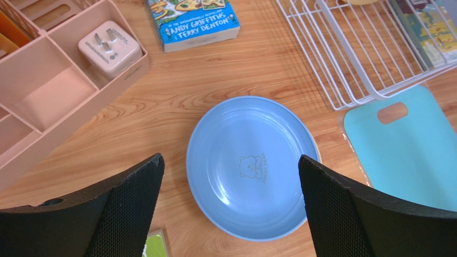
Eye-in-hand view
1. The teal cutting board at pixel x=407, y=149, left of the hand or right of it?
I'd say right.
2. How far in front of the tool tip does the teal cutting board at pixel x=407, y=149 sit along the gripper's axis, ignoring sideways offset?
Estimated 17.3 cm.
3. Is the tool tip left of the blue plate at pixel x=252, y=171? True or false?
true
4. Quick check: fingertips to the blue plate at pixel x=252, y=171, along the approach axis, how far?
That'd be 9.3 cm.
